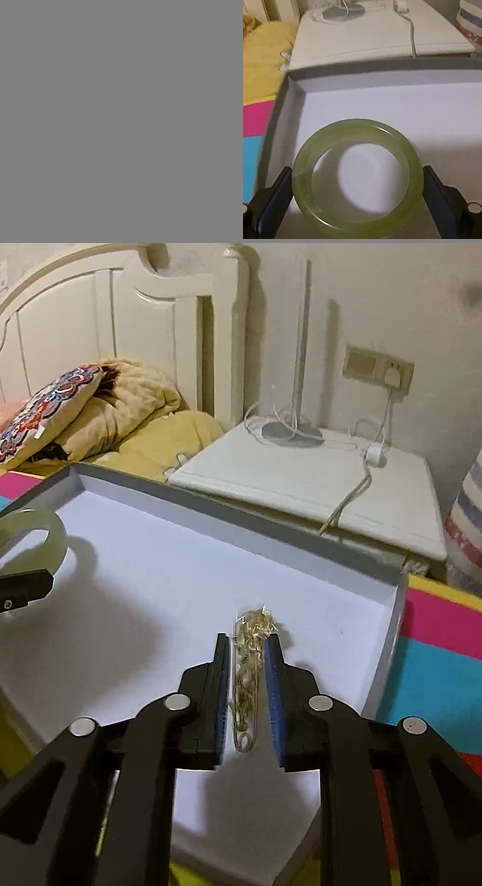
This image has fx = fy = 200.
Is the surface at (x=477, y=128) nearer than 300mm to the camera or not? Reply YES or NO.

YES

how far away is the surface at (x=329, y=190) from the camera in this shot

Maybe 137mm.

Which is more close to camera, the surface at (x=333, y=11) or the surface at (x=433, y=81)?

The surface at (x=433, y=81) is the nearer one.

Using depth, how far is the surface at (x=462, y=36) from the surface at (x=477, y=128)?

490mm

